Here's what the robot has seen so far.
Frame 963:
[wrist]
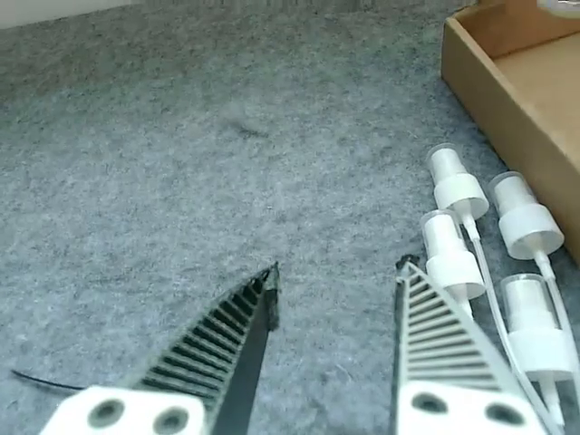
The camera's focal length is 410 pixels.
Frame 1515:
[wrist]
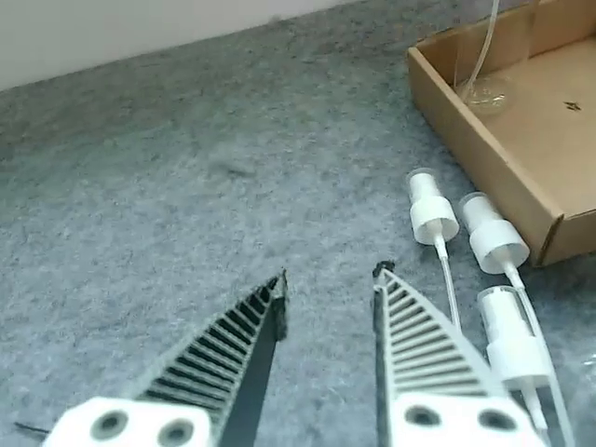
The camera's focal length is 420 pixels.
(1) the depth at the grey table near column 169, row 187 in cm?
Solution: 30.3 centimetres
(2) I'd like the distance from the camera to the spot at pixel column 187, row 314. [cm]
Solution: 24.0 centimetres
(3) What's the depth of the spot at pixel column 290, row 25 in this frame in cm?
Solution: 39.4 centimetres
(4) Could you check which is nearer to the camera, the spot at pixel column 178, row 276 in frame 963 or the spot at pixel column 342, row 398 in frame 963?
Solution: the spot at pixel column 342, row 398 in frame 963
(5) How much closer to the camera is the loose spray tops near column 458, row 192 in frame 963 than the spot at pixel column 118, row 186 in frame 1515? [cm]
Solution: 11.2 centimetres
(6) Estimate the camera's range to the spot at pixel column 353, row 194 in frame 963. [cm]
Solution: 23.5 centimetres
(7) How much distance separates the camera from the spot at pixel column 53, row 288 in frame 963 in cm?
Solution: 23.8 centimetres
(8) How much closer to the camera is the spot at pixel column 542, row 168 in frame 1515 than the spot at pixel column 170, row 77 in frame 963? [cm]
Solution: 8.0 centimetres
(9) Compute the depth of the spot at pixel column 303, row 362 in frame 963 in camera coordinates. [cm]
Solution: 19.1 centimetres
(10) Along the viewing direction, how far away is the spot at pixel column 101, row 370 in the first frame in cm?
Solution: 20.7 centimetres
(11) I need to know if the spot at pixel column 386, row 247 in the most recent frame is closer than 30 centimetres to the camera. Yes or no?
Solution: yes
